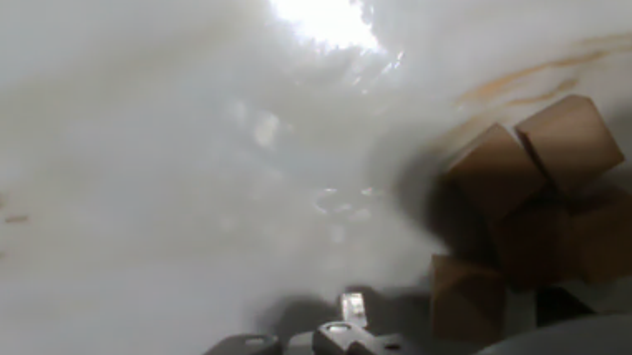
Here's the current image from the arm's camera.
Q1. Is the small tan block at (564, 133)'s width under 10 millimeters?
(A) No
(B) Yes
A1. A

